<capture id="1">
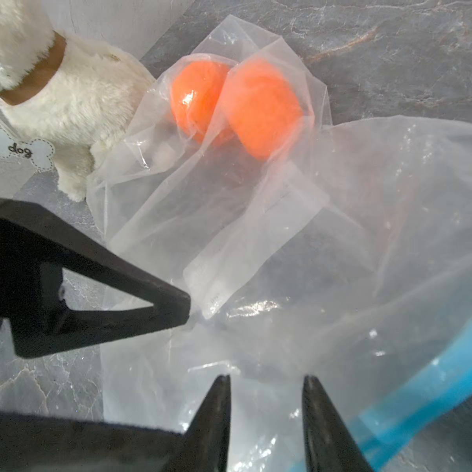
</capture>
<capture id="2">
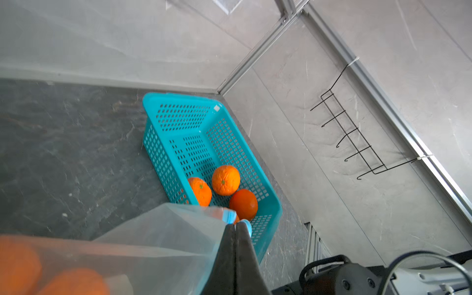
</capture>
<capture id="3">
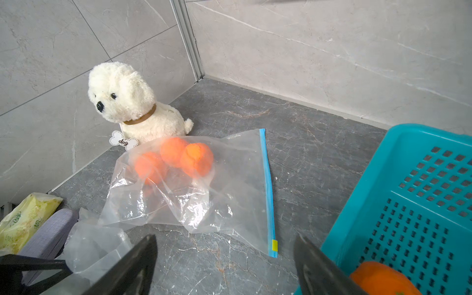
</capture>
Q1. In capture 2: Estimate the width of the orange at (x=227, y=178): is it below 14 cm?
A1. yes

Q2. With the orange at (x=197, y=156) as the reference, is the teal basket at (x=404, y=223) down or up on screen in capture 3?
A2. down

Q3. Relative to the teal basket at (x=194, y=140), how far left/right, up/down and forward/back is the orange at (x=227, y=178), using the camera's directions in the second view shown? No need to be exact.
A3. right 10 cm, down 9 cm, back 8 cm

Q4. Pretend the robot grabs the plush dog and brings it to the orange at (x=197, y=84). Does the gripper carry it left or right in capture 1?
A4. right

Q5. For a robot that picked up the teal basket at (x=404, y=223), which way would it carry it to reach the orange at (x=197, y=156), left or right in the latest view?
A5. left

